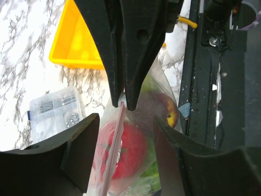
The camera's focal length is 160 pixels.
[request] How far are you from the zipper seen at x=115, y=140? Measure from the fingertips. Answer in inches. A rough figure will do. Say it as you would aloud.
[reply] One inch.
